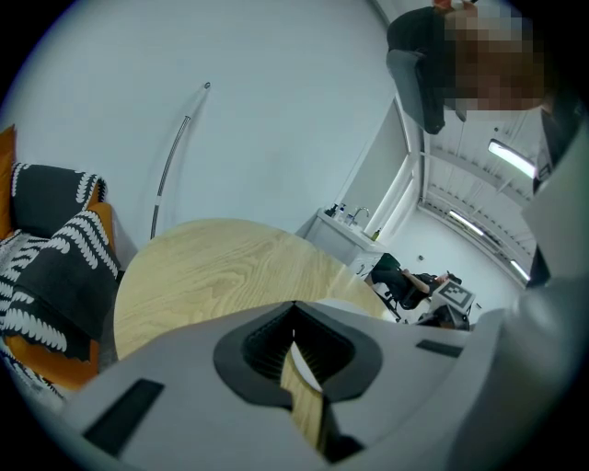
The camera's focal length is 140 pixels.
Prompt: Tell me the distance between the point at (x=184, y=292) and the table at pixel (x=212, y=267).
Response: 2.7 inches

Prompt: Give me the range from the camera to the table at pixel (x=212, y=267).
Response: 8.5 inches

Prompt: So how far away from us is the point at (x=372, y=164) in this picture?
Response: 57.3 inches

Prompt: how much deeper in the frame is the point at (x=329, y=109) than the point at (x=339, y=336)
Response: 24.2 inches

